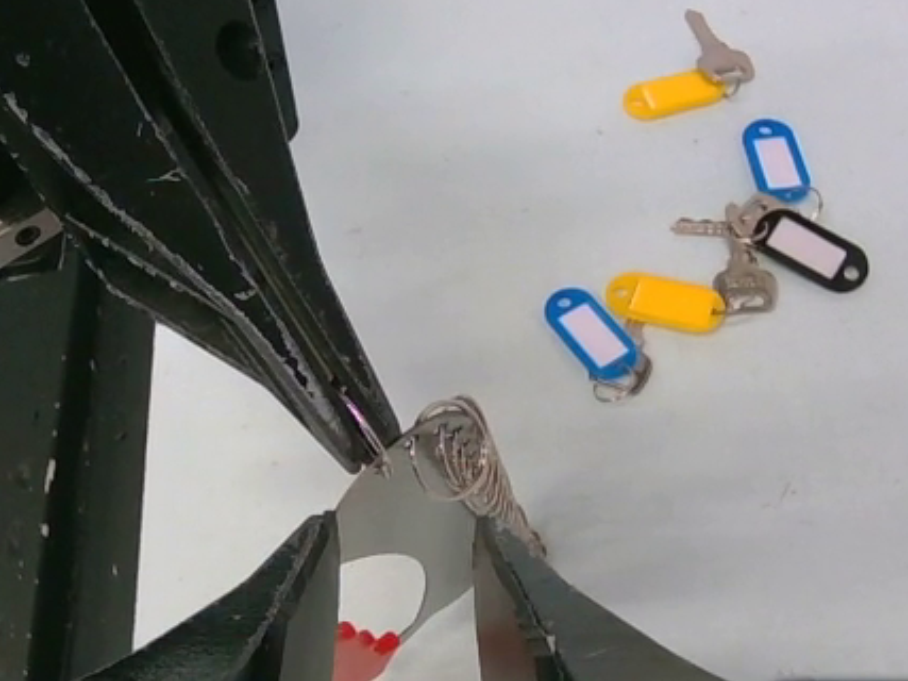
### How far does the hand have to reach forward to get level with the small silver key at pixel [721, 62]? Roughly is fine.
30cm or so.

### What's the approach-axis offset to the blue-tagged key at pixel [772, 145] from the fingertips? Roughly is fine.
Around 25cm to go.

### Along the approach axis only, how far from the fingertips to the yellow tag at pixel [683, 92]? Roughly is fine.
Still 29cm.

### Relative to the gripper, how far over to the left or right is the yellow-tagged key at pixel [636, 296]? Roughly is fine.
Roughly 10cm right.

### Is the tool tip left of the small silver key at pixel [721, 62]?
Yep

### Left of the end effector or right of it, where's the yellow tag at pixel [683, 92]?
It's right for the yellow tag at pixel [683, 92].

